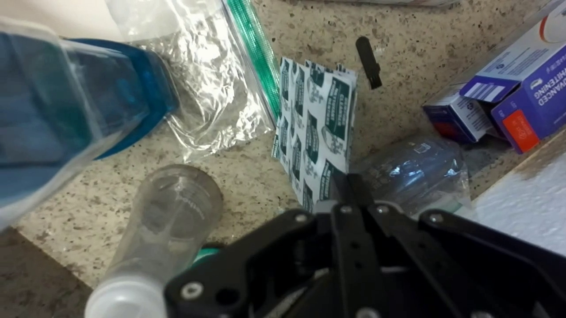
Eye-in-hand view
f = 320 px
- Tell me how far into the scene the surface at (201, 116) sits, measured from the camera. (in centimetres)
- 28.8 cm
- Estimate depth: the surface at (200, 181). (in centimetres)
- 29.1 cm
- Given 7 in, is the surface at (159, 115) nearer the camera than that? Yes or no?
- no
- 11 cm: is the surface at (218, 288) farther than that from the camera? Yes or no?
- no
